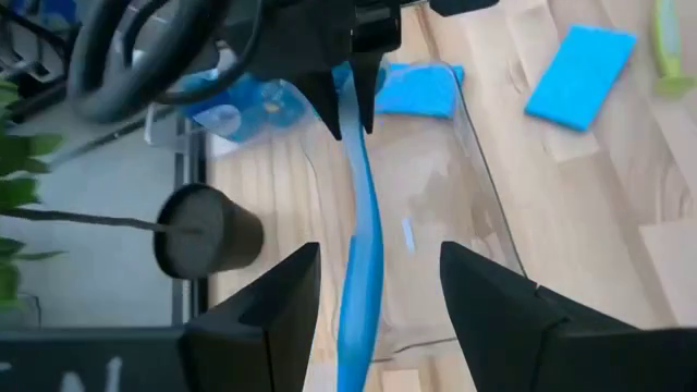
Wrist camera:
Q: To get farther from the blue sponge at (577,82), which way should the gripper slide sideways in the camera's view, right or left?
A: Left
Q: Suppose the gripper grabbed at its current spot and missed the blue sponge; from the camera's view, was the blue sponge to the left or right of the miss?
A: Right
